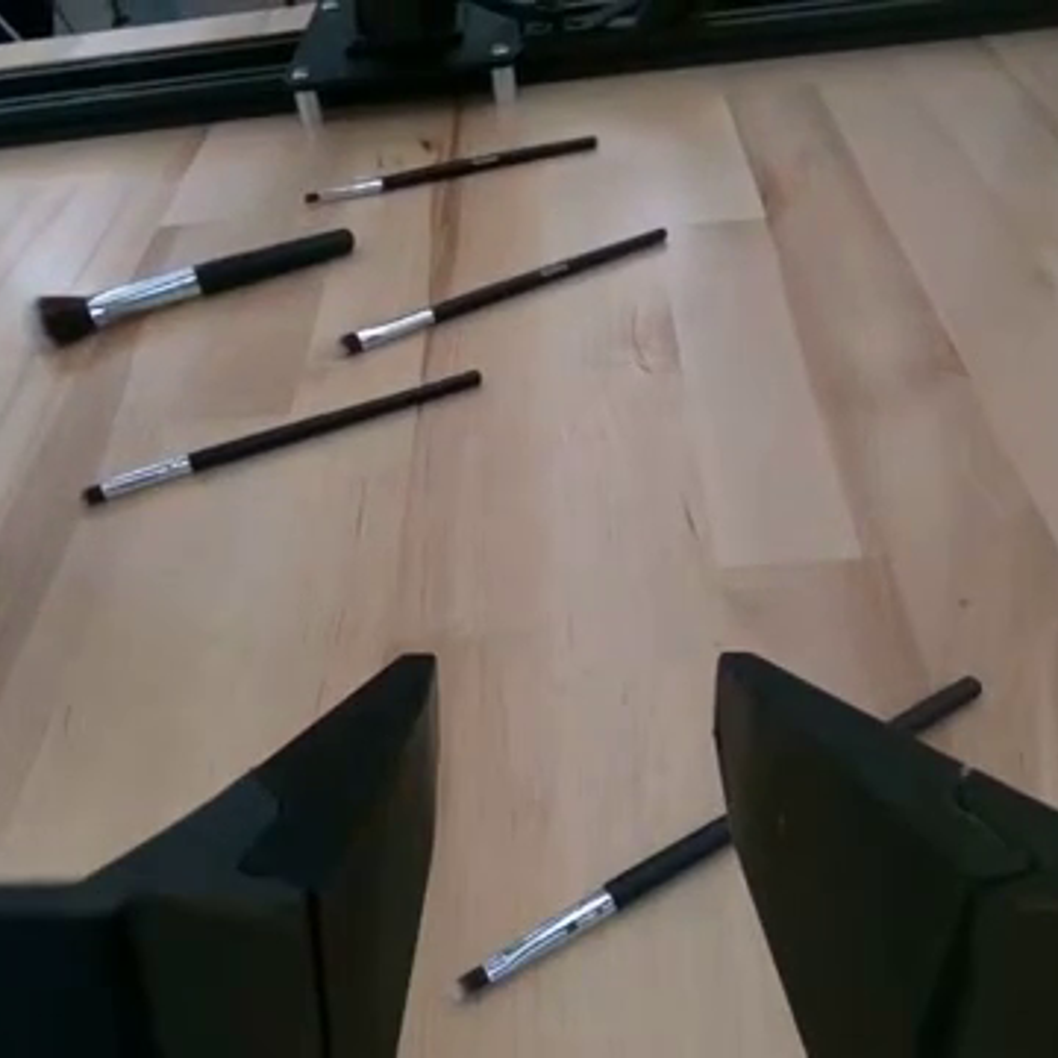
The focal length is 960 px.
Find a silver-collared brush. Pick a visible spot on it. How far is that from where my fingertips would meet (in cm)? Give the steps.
Where the fingertips would meet: pixel (584, 704), depth ≈ 11.0 cm
Silver-collared brush: pixel (72, 318), depth ≈ 38.9 cm
Ahead = object depth - fingertip depth = 38.9 - 11.0 = 27.9 cm
Right of the fingertips ≈ -18.4 cm
Down from the fingertips ≈ -10.9 cm
Straight-line distance = sqrt(ahead^2 + right^2 + down^2) = sqrt(27.9^2 + (-18.4)^2 + (-10.9)^2) = 35.2 cm
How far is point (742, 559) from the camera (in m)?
0.27
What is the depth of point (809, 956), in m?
0.08
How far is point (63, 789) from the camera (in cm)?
24.6
